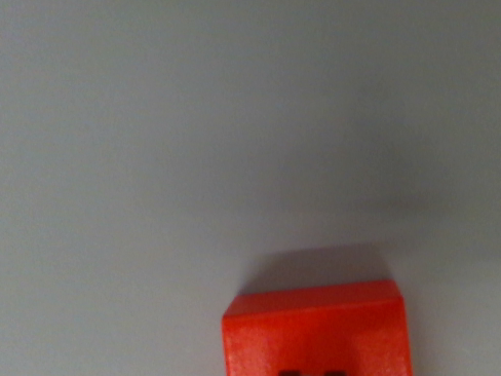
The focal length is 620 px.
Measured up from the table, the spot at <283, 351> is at 1.9 centimetres.
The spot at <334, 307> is 1.8 centimetres above the table.
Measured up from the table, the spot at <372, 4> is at 0.0 centimetres.
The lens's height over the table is 16.7 centimetres.
